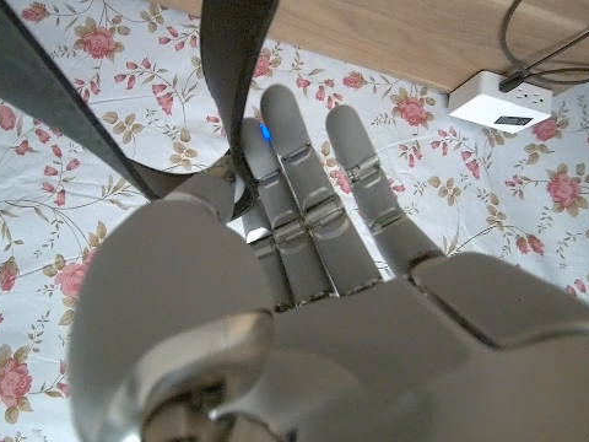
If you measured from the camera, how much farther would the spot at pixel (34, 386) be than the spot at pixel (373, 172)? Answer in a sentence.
Behind the spot at pixel (373, 172), at a greater camera distance, sits the spot at pixel (34, 386), by 22.2 cm.
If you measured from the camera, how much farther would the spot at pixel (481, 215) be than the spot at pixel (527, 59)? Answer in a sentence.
Behind the spot at pixel (527, 59), at a greater camera distance, sits the spot at pixel (481, 215), by 7.1 cm.
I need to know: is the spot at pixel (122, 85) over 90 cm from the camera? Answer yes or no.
no
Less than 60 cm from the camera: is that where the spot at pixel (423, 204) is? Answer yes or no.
yes
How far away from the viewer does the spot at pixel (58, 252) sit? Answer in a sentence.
Along the camera's viewing axis, the spot at pixel (58, 252) is 38.9 cm out.
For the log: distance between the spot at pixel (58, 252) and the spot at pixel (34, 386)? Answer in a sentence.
The spot at pixel (58, 252) and the spot at pixel (34, 386) are 18.5 cm apart.
